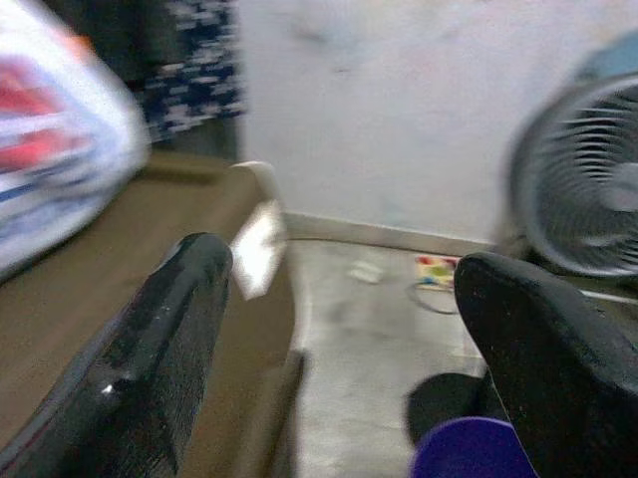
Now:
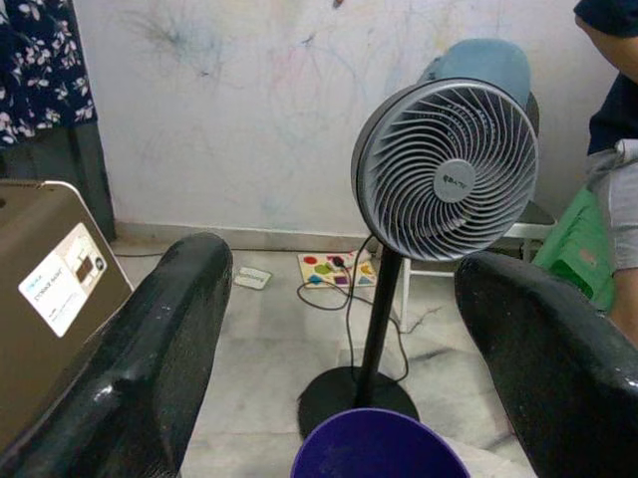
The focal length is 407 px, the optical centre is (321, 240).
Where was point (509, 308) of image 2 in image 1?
on the gripper
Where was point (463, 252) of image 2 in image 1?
[626, 267]
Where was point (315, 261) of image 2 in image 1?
[429, 262]
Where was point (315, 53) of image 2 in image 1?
[455, 49]
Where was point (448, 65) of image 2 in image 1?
[613, 58]
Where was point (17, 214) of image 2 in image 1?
[226, 188]
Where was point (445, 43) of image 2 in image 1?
[607, 34]
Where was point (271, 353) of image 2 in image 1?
[382, 347]
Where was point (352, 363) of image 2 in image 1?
[462, 371]
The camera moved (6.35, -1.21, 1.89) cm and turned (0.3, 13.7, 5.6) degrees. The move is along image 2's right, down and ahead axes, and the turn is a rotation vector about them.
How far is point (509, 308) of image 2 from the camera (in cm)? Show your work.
In image 1: it moves with the camera, so can't triangulate
Depth by eye ≈ 8.0 cm
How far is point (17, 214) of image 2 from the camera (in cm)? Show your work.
In image 1: (226, 188)
Lens distortion: small
Corrected for the turn = (226, 188) rotated by (-0.3, -13.7, -5.6) degrees = (110, 201)
Disparity in x = 110 - 17 = 93 px
Pixels from centre = 110 - 321 = -211 px
Depth = (focal length * move right - pixels from centre * move ahead) / disparity = (407 * 6.35 - (-211) * 1.89) / 93 = (2584.45 - (-398.79)) / 93 = 2983.24 / 93 = 32.1 cm
